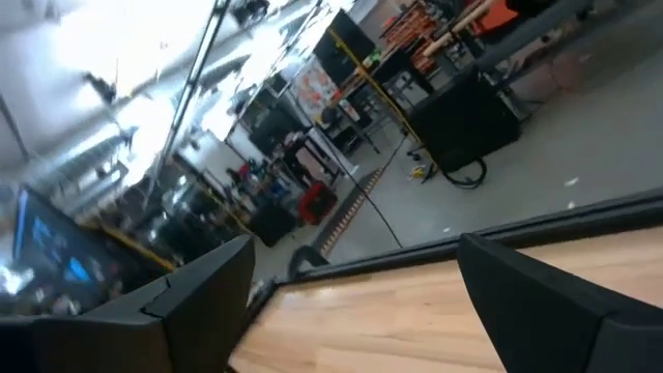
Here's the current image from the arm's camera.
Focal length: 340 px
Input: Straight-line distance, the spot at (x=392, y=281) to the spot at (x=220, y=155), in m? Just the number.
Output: 4.66
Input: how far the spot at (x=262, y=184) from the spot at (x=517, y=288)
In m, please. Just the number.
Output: 4.96
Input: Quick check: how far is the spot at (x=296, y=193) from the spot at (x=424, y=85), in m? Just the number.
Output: 2.67
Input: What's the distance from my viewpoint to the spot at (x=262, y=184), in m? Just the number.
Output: 4.93
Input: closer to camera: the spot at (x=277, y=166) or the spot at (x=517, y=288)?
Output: spot at (x=517, y=288)
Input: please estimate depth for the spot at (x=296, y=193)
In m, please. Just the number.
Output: 5.03
